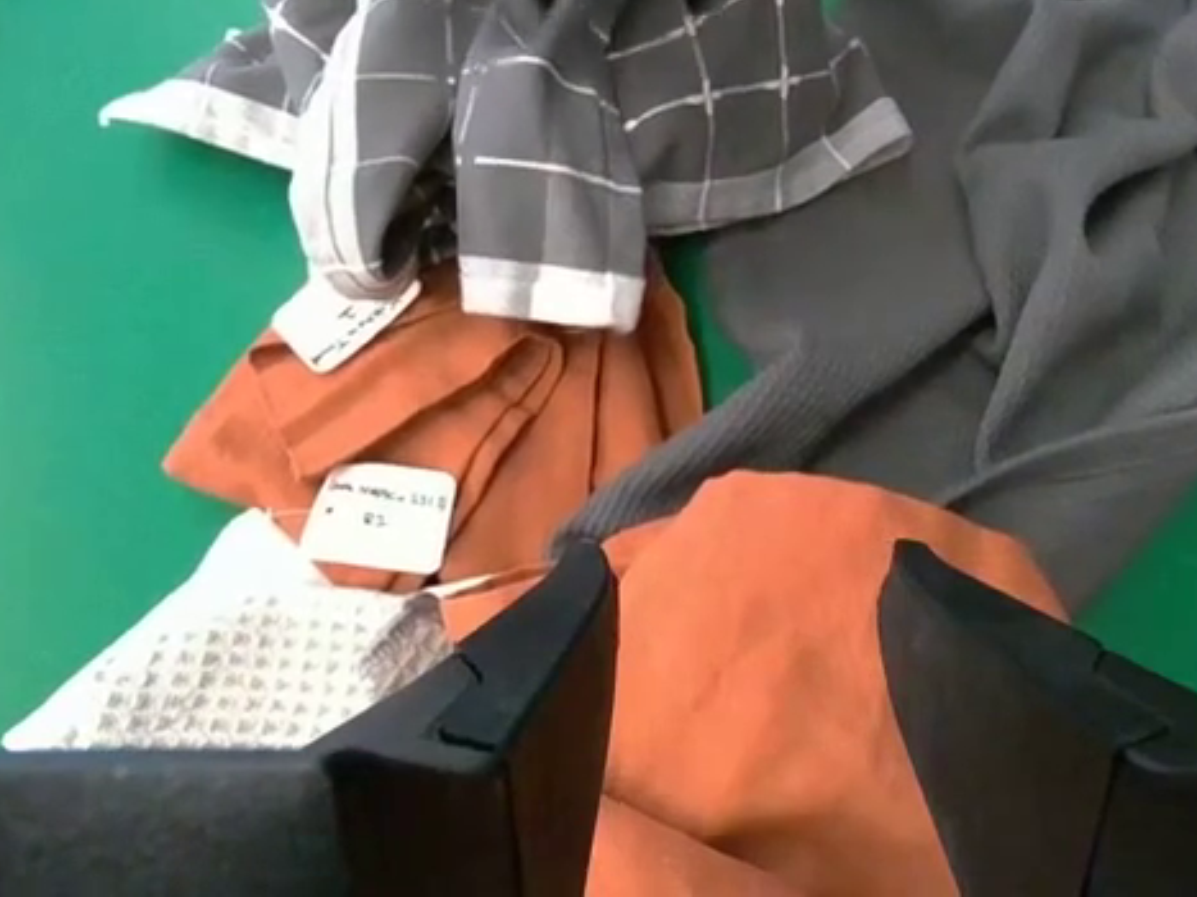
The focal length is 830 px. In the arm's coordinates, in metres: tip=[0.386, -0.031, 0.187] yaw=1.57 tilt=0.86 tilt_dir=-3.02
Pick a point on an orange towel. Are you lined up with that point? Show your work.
Orange towel: at (790, 644)
Where the gripper would land, going straight down: (771, 715)
Offset right in the picture ≈ 0.005 m
Offset up in the picture ≈ 0.015 m
Picture right, in the arm's axes = (cos(yaw), sin(yaw)) = (cos(1.57), sin(1.57)) = (0.001, 1.000)
Picture up, in the arm's axes = (-sin(yaw), cos(yaw)) = (-1.000, 0.001)
Move = offset right * picture right + offset up * picture up = 0.005 * (0.001, 1.000) + 0.015 * (-1.000, 0.001) = (-0.015, 0.005) m
Goal = tip + move = (0.386, -0.031) + (-0.015, 0.005) = (0.371, -0.026) m
Length of the move = sqrt((-0.015)^2 + 0.005^2) = 0.016 m
Lined up (within 0.02 m)? 0.016 < 0.02, so yes
